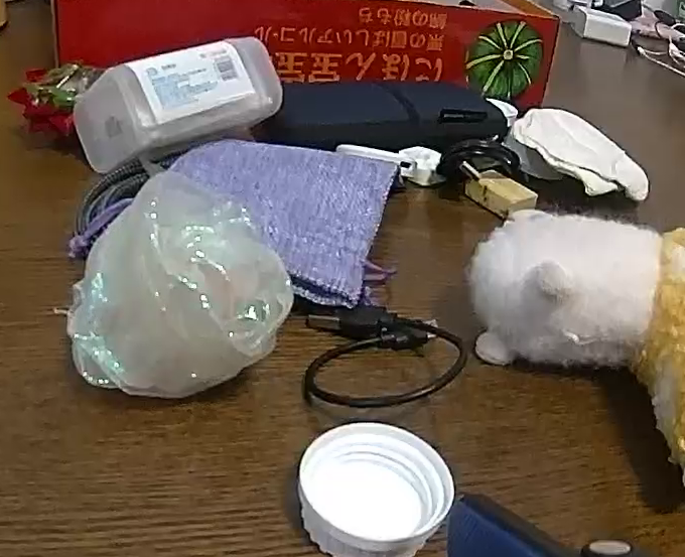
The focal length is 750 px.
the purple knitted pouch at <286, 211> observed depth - 11 inches
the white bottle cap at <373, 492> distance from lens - 8 inches
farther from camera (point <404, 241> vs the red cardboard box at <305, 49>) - the red cardboard box at <305, 49>
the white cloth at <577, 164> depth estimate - 15 inches
